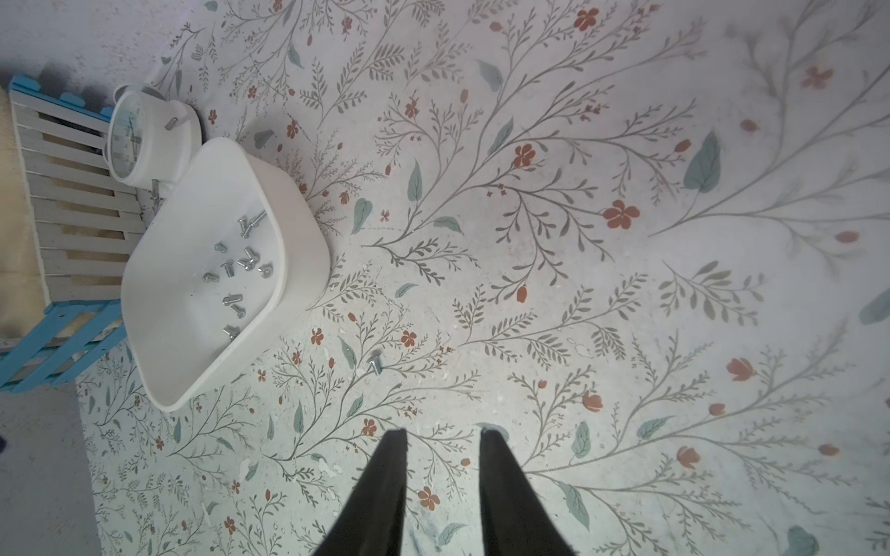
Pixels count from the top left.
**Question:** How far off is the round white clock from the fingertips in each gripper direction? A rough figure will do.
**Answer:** 324mm to the left, 51mm up, 302mm forward

